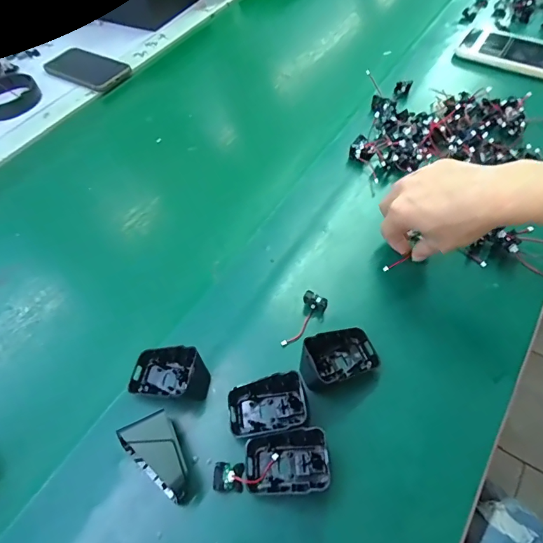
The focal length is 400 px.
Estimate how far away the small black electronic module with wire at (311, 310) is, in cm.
39.3
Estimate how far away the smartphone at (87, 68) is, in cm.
70.6
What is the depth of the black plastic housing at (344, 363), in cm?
35.8
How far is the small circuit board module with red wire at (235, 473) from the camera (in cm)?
32.5
